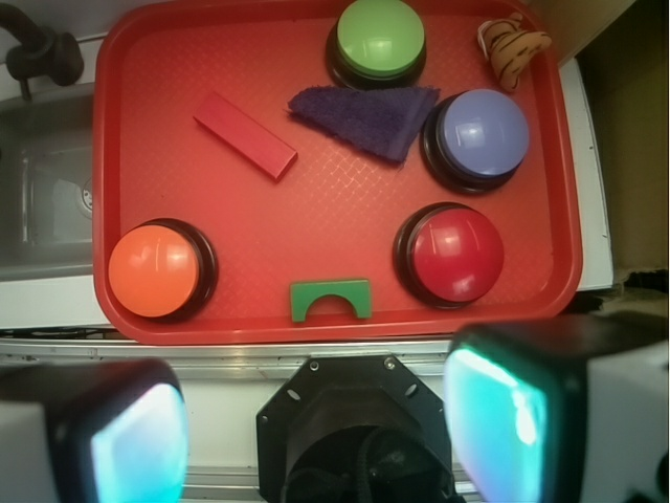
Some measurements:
Operator: distance between the spot at (597,272) and the red tray at (314,242)? In metres, please. Answer in a sentence.
Robot: The distance of the spot at (597,272) from the red tray at (314,242) is about 0.258 m.
Operator: Any idea how far the long flat red block at (245,134) is from the red button at (453,253)? In metres, please. Answer in a sentence.
Robot: The distance from the long flat red block at (245,134) to the red button at (453,253) is 0.196 m.
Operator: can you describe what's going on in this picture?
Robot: a red tray sits by a sink, seen from above, holding four round buttons in different colours, a couple of blocks, a folded dark cloth and a small striped toy. the gripper's dark mount and two glowing, blurry fingers show at the bottom.
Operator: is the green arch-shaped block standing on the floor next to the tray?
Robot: no, it's on the tray
Operator: I want to know how far the long flat red block at (245,134) is from the camera. In metres, please. Answer in a sentence.
Robot: The range from the camera to the long flat red block at (245,134) is 0.289 m.
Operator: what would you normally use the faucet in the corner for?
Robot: running water into the sink
